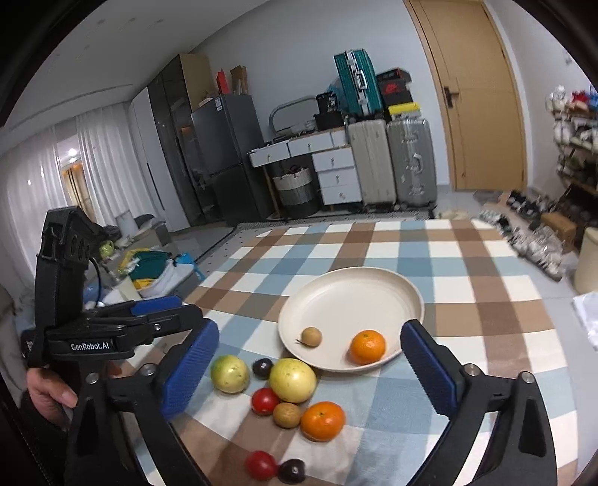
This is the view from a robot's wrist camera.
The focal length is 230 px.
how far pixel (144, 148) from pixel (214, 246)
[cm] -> I'd say 230.3 centimeters.
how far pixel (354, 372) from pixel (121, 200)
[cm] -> I'd say 388.7 centimeters.
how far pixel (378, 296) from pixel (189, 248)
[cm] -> I'd say 265.3 centimeters.
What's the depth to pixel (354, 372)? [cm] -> I'd say 24.1 centimeters.
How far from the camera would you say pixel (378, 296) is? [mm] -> About 336 millimeters.
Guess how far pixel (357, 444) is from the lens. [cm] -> Roughly 16.2 centimeters from the viewpoint.
